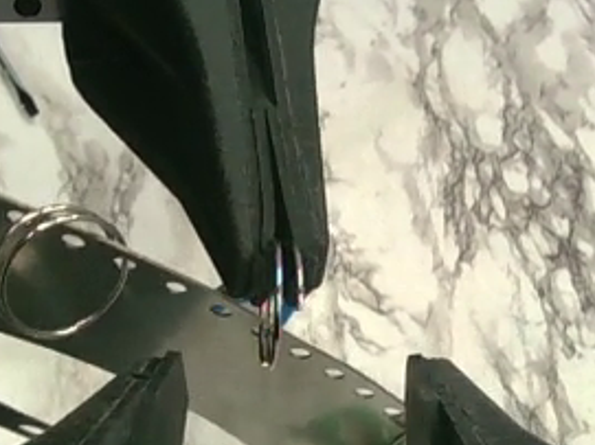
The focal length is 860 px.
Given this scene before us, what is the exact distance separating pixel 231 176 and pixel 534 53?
60.1 cm

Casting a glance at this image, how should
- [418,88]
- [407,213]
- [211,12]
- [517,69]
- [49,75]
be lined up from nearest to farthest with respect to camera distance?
[211,12] < [49,75] < [407,213] < [418,88] < [517,69]

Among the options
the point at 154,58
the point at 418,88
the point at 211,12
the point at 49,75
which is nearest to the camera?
the point at 211,12

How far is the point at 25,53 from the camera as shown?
51.7cm

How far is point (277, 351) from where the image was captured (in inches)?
6.44

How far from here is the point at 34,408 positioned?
1.345 ft

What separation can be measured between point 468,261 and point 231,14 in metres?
0.428

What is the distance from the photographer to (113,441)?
0.104 meters

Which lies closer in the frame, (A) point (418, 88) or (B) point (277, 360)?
(B) point (277, 360)

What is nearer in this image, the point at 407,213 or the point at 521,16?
the point at 407,213

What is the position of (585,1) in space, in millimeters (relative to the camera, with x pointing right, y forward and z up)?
(257, 769, 198)

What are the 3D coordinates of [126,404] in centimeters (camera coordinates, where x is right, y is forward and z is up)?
(-2.3, 11.6, -2.5)

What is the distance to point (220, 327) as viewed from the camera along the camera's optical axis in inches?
6.27

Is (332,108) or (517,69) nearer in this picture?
(332,108)

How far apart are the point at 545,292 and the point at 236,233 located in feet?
1.492

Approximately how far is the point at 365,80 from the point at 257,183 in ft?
1.549

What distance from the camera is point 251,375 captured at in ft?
0.541

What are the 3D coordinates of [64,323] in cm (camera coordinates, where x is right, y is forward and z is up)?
(-4.2, 15.5, -1.8)

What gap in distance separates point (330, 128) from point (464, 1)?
8.16 inches

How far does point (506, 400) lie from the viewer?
1.673 ft

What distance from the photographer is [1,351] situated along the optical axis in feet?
1.381

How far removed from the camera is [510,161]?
622mm
